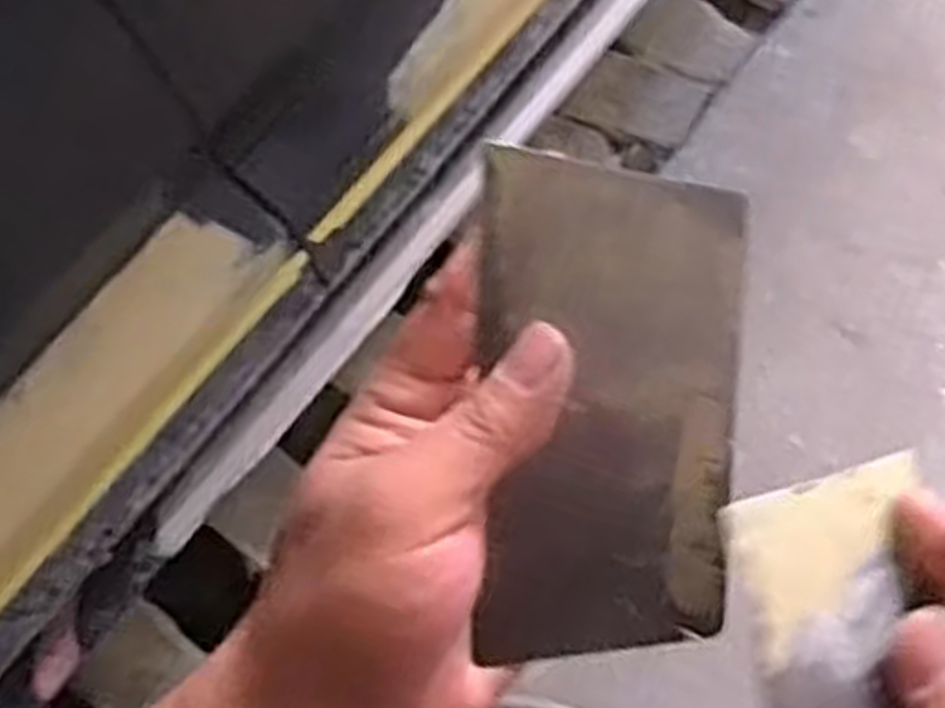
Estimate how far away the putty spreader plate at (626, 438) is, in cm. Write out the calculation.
Endpoints: (613, 168), (606, 655)
Real size ≈ 13.1 cm
Apparent size = √((613 - 606)² + (655 - 168)²) = 487 px
Focal length ≈ 1220 px
Depth = focal length × real size / apparent size = 1220 × 13.1 / 487 = 32.8 cm
